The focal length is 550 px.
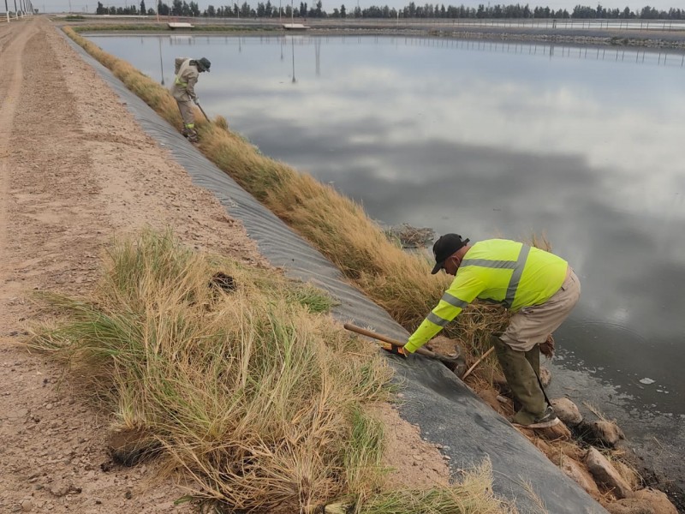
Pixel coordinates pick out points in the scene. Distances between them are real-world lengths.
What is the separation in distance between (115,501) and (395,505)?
120cm

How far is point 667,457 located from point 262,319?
3614 mm

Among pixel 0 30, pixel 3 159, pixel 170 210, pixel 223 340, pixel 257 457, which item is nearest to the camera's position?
pixel 257 457

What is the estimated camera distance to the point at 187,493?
2404 millimetres

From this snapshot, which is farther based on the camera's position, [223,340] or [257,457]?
[223,340]

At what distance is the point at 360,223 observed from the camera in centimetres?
732

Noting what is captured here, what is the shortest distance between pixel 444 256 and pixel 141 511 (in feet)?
8.33

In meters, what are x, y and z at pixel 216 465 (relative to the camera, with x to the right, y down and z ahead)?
(-0.57, 0.95, 2.49)

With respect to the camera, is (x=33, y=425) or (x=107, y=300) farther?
(x=107, y=300)

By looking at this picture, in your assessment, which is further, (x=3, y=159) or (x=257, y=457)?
(x=3, y=159)

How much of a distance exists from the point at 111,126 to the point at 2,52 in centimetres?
1826

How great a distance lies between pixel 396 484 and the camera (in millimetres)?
2570

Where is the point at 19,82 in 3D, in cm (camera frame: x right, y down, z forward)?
(-899, -485, 1530)

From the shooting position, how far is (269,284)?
175 inches

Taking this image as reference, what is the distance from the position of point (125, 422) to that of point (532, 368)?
316cm

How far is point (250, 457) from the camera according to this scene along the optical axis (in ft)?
8.00

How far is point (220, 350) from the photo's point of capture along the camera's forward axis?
9.96 feet

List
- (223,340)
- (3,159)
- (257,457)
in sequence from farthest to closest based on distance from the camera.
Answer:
1. (3,159)
2. (223,340)
3. (257,457)

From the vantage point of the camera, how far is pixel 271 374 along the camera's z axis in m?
2.81

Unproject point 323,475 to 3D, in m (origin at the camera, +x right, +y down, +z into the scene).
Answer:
(-0.09, 0.97, 2.44)

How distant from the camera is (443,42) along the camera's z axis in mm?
51906

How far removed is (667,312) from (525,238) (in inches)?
75.3

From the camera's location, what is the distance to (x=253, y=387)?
111 inches
